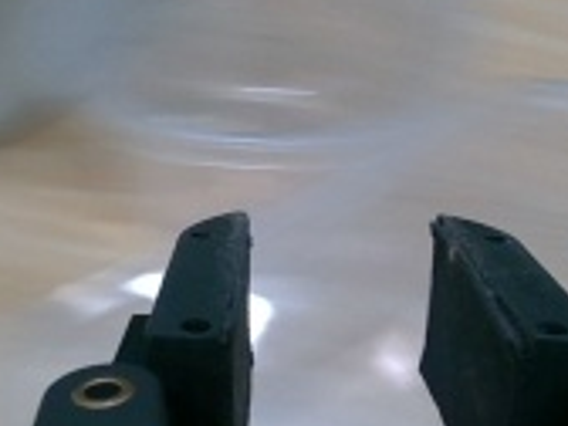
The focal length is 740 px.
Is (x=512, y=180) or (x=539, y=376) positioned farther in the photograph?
(x=512, y=180)

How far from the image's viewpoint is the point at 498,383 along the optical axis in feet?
0.255

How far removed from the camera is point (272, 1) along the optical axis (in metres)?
0.341

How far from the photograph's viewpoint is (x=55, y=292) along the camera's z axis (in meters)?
0.223

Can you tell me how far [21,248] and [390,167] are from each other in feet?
0.426

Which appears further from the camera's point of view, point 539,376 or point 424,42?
point 424,42

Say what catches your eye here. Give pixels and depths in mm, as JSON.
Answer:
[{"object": "cup", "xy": [275, 35], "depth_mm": 323}]

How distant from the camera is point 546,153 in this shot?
27.6 centimetres

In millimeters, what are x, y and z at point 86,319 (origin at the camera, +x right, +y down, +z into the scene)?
(-59, 32, 216)

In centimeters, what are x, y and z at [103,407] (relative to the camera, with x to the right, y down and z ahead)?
(-1.7, 1.8, 6.8)

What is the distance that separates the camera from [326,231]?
9.64 inches

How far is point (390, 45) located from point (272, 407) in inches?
7.15

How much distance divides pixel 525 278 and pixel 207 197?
0.582ft

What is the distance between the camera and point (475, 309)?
86 mm

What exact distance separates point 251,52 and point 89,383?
0.256 m

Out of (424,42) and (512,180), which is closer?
(512,180)

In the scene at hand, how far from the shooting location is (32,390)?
0.199 m

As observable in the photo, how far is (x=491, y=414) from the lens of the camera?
0.261 ft
